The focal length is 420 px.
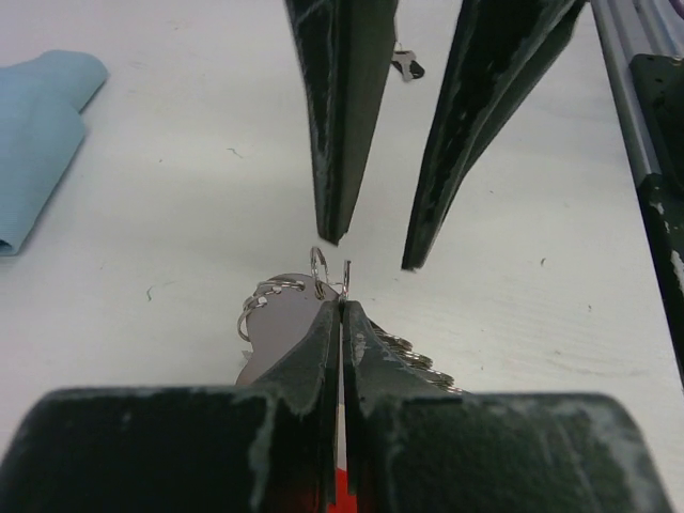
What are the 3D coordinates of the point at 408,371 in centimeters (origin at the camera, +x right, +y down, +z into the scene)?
(1.2, 2.4, 8.6)

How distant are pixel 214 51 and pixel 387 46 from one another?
0.384 metres

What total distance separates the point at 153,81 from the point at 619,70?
1.480ft

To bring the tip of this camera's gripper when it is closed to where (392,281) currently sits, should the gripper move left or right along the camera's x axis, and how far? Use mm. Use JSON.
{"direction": "right", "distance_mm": 30}

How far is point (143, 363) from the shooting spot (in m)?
0.225

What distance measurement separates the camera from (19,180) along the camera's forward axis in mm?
269

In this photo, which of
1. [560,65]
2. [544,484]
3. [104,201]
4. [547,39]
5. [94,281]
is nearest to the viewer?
[544,484]

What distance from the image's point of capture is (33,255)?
26.7 centimetres

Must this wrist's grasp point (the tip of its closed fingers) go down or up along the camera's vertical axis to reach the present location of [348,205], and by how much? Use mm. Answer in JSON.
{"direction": "up", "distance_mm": 33}

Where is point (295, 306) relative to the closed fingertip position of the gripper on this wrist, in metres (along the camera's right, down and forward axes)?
(-0.017, -0.001, 0.002)

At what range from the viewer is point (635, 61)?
401 mm

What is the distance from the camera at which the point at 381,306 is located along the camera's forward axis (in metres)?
0.248

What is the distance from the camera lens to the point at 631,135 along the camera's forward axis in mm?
350

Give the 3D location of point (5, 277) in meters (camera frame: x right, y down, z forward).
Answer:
(-0.214, 0.014, 0.258)

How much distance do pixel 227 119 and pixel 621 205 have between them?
31.7cm

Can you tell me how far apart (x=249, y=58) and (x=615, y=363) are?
40.4 cm

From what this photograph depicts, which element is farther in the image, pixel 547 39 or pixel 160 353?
pixel 160 353

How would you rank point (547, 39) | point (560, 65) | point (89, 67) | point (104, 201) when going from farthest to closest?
point (560, 65)
point (89, 67)
point (104, 201)
point (547, 39)

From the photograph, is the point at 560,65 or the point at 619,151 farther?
the point at 560,65

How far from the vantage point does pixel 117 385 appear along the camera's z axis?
21.8 cm

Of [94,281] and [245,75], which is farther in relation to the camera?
[245,75]

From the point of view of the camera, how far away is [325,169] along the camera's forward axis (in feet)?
0.318

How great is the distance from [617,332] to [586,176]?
134 mm

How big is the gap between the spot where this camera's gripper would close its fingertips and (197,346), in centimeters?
12.0

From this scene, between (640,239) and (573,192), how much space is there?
5.5cm

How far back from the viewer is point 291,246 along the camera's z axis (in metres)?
0.274

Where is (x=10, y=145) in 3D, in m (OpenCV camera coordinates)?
(-0.224, -0.073, 0.273)
